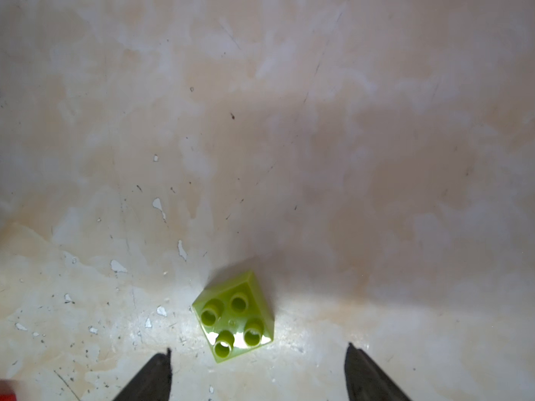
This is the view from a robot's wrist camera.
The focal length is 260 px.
In which lateral direction, left or right, does the lime-green brick at x=231, y=308 sit relative to the gripper?
left

